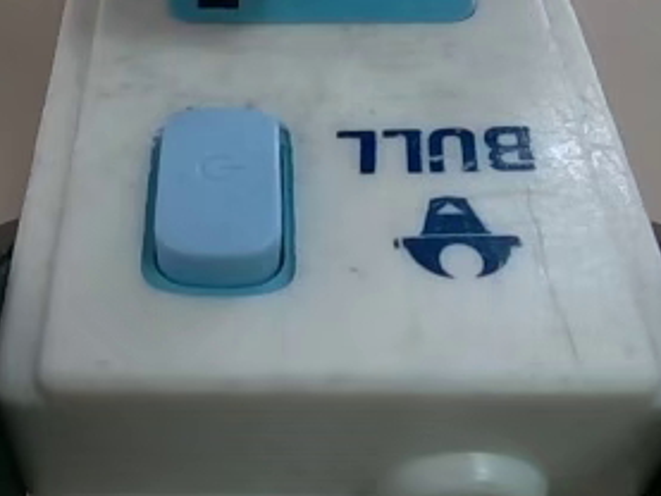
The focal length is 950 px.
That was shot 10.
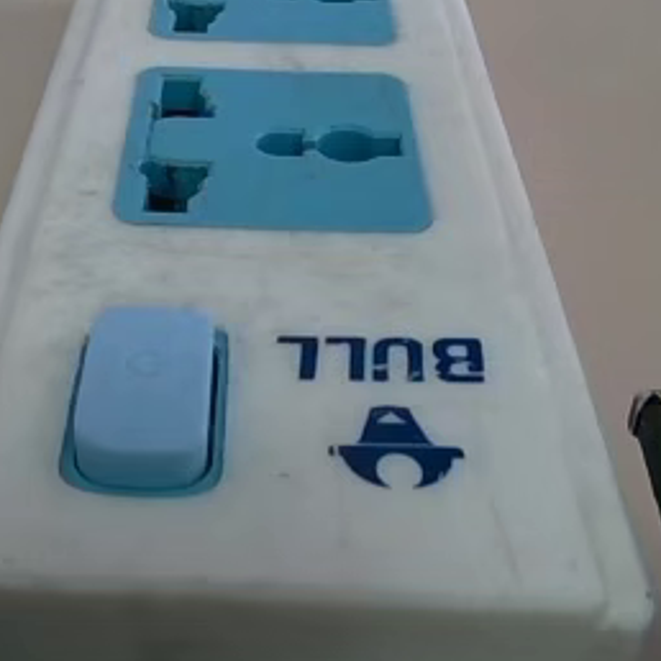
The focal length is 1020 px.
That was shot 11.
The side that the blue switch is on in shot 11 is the left.
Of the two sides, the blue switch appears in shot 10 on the left.
